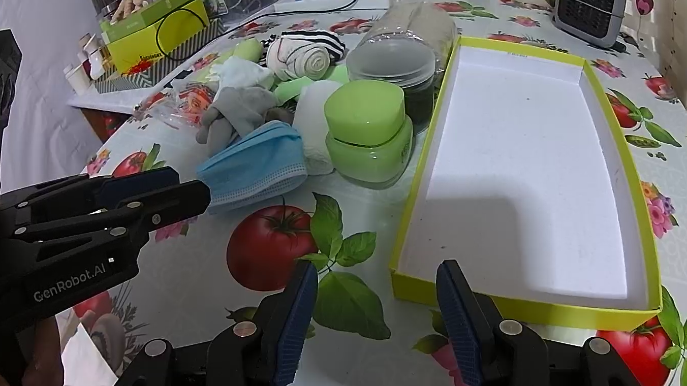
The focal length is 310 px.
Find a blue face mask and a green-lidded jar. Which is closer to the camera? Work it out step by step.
Blue face mask: pixel (264, 166), depth: about 21.1 cm
Green-lidded jar: pixel (369, 140), depth: about 18.6 cm
Compare the depths: 18.6 < 21.1
Answer: green-lidded jar
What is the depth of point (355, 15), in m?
0.484
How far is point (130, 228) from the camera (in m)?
0.101
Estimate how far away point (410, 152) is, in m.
0.238
